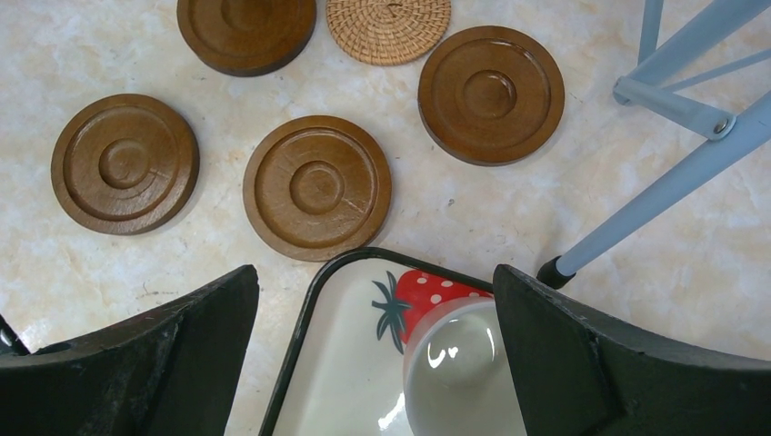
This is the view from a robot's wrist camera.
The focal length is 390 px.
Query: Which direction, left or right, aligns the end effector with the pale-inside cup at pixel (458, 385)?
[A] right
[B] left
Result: [A]
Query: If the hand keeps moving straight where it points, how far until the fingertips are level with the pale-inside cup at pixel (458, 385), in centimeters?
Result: 0.8 centimeters
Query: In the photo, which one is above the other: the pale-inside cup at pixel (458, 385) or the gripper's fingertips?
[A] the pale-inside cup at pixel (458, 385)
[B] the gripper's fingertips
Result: [B]
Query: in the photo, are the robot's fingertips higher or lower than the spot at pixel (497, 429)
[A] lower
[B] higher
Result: [B]
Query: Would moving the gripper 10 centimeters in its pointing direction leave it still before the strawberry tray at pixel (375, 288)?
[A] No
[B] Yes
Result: [A]
